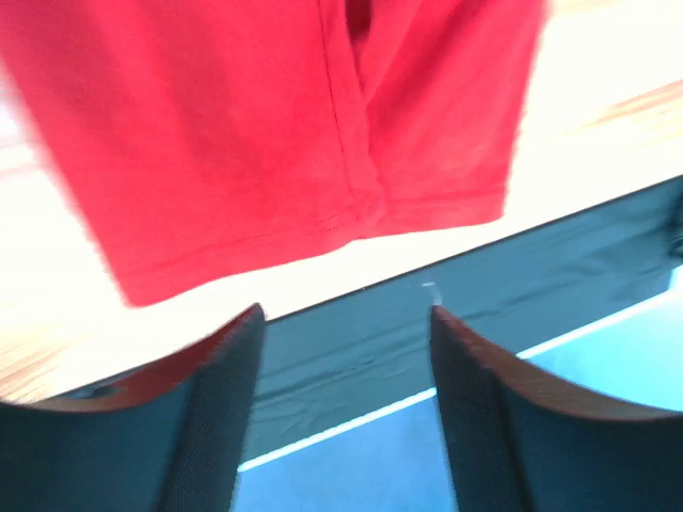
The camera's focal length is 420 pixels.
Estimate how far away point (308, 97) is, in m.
0.175
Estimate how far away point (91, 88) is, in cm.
15.5
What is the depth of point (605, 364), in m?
0.394
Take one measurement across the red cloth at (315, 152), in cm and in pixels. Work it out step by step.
Actual size ≈ 21.6 cm
Edge pixels: (52, 152), (511, 152)
Apparent size = 511 − 52 = 459 px
